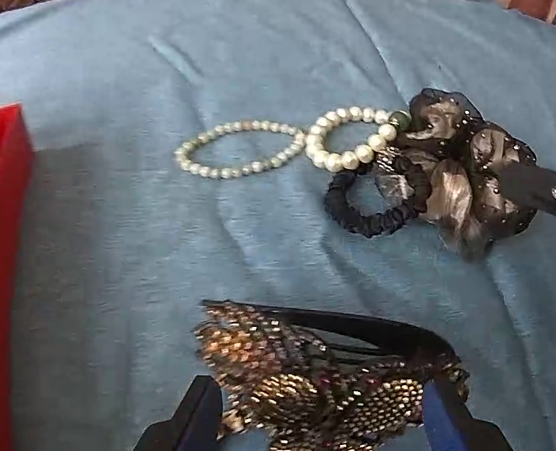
farther from viewpoint the spot at (103,382) vs the spot at (129,110) ... The spot at (129,110)
distance from the spot at (129,110) to the spot at (250,277) ... 5.7 inches
more remote of the spot at (250,277) and the spot at (421,63) ... The spot at (421,63)
depth to the spot at (433,350) ... 5.2 inches
the spot at (512,139) depth ... 7.6 inches
the spot at (341,199) observed depth ... 8.4 inches
